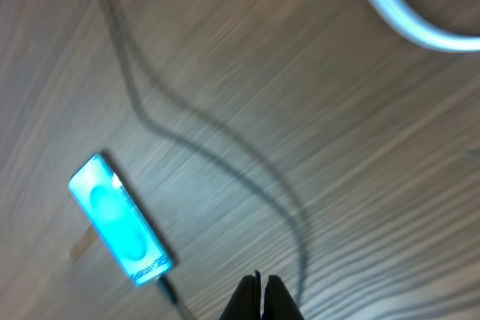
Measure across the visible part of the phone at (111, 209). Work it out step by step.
Physical size ~ 14.6 cm
Opposite edges: (82, 166), (157, 276)
Size in pixels = sqrt((157 - 82)**2 + (276 - 166)**2) = 133 px
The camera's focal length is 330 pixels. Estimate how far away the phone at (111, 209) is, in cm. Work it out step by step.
Depth = focal length * physical size / size in pixels = 330 * 14.6 / 133 = 36.2 cm
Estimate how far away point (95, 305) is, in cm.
42.3
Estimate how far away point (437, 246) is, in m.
0.244
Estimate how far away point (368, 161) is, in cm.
24.7
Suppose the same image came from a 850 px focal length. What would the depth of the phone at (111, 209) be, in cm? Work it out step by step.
Depth = focal length * physical size / size in pixels = 850 * 14.6 / 133 = 93.3 cm
